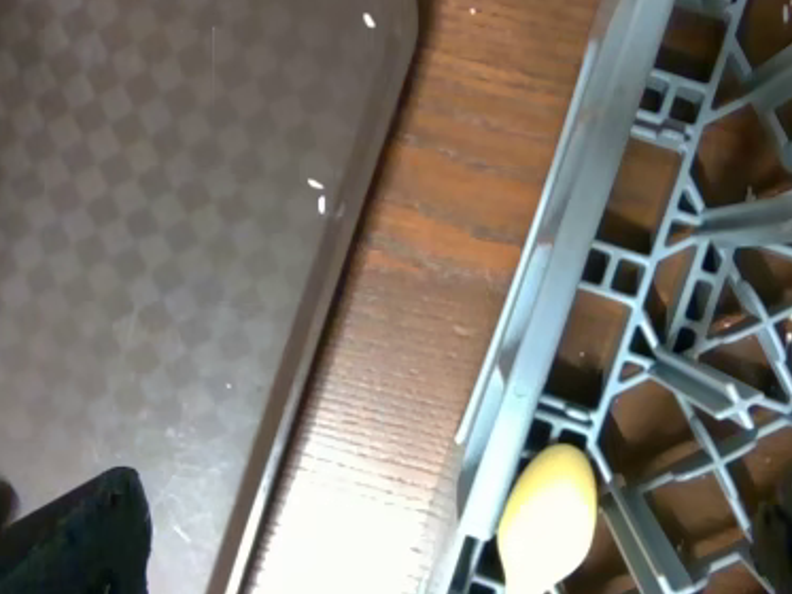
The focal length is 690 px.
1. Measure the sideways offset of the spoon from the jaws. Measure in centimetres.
3.6 cm to the right
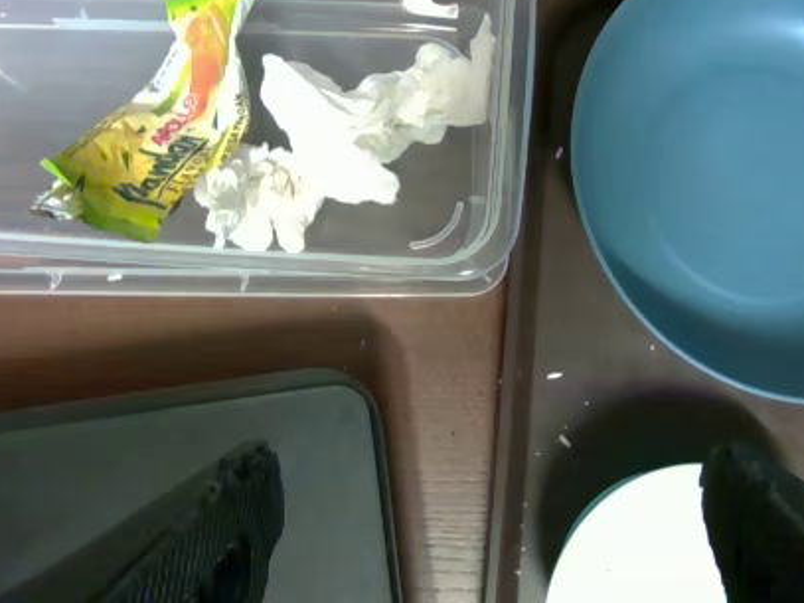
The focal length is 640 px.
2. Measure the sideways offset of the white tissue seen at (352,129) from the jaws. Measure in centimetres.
5.6 cm to the left
